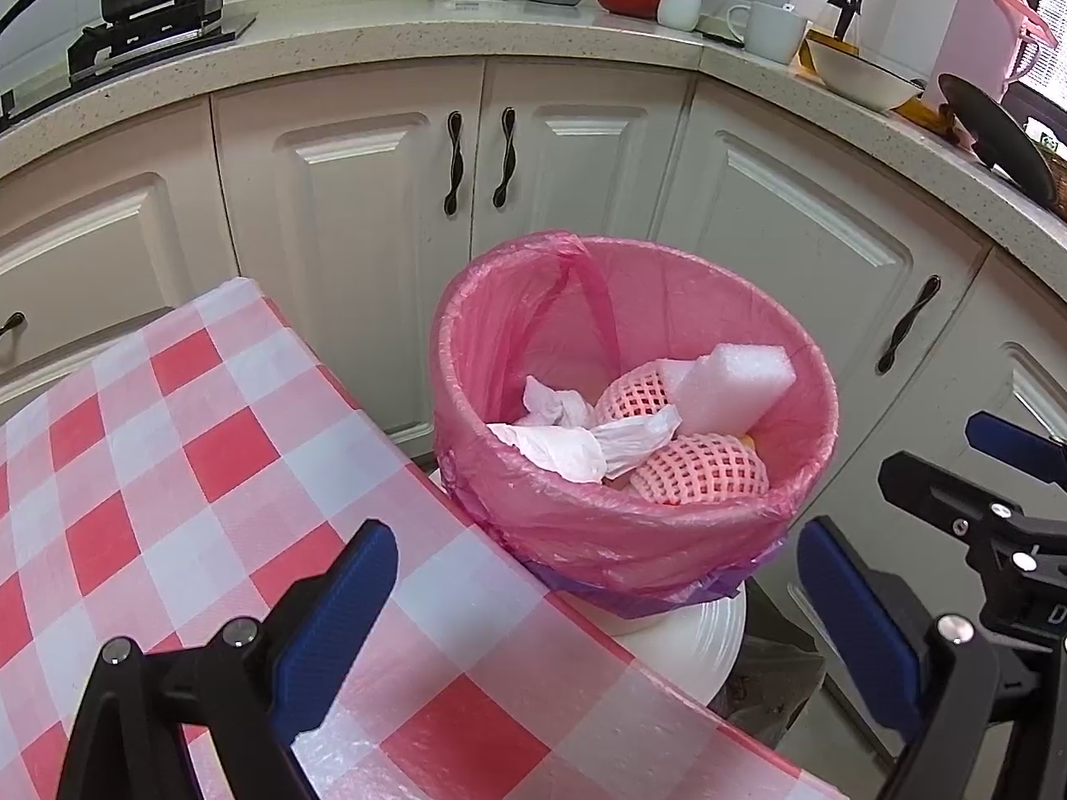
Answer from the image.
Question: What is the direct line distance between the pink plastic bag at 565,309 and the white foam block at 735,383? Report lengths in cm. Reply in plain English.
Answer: The pink plastic bag at 565,309 and the white foam block at 735,383 are 15.3 cm apart.

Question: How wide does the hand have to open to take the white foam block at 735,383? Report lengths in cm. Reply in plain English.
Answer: Edge to edge, the white foam block at 735,383 spans 7.0 cm.

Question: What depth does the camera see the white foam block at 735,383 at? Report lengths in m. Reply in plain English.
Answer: The white foam block at 735,383 is at a depth of 0.294 m.

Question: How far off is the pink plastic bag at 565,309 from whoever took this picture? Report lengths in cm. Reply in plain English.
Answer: The z-distance from the camera to the pink plastic bag at 565,309 is 38.9 cm.

